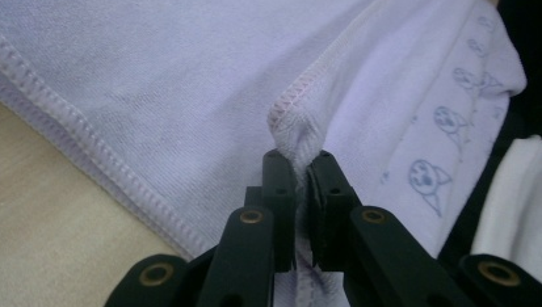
Operator: What is the Euclidean distance between the surface at (3,139) and the stitched hem @ (285,102)? Measure in centimetres. Number only.
Robot: 11.1
Operator: In this picture, how far from the camera is the stitched hem @ (285,102)? Measure in centimetres. Number only.
Robot: 10.5
Operator: Guess how far the surface at (3,139) is from the lens. Measure in centimetres. Number only.
Robot: 11.1
Operator: Relative to the camera, is the surface at (377,125) farther off than the surface at (152,171)? (Y/N)
Robot: Y
Operator: camera distance: the surface at (424,21) less than the surface at (13,116)? (Y/N)
Robot: N
Operator: Distance between the surface at (152,171) and the surface at (377,125) please
Measure in centimetres. Number only.
Robot: 12.4
Operator: Does the surface at (509,188) fall at a range of less than 10 centimetres from the camera? (Y/N)
Robot: N
Operator: Please report the distance between the lens and the surface at (185,238). Measure in centimetres. Number only.
Robot: 9.5
